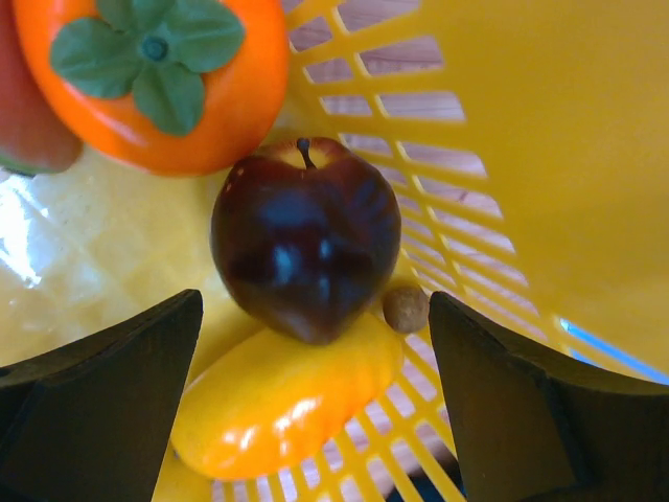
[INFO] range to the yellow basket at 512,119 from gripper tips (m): 0.089
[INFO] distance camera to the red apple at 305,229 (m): 0.137
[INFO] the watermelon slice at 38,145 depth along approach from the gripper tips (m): 0.037
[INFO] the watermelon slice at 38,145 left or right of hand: left
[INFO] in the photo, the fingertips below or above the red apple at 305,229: below
